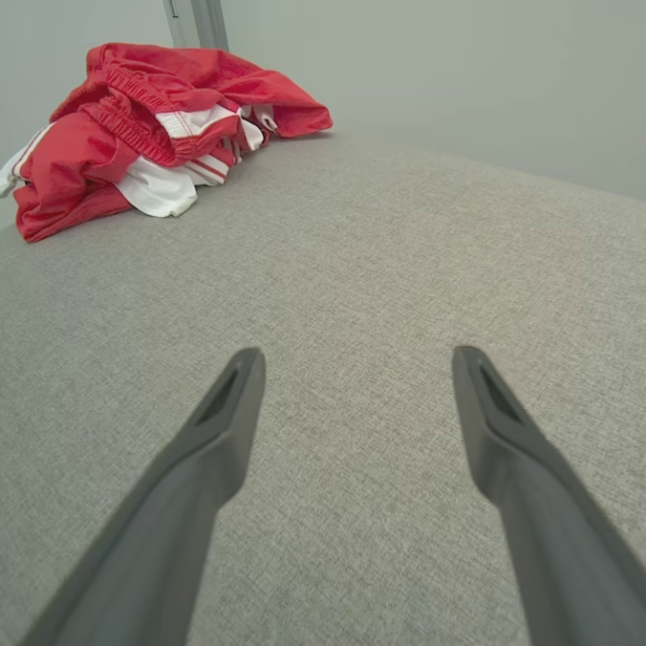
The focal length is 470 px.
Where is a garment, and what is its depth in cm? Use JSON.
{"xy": [173, 108], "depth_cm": 37.1}
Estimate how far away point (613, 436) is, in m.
0.203
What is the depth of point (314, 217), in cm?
36.3
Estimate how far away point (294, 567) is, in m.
0.181
